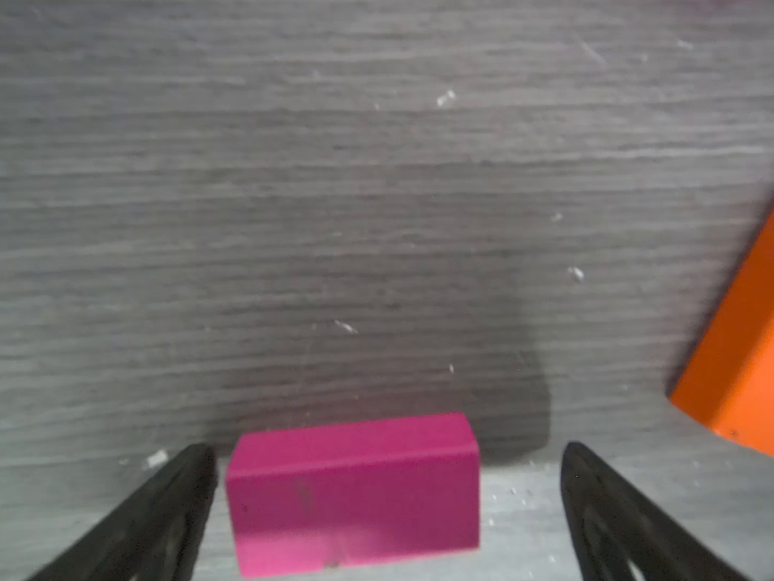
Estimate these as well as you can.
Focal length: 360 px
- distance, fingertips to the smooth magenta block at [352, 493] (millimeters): 14
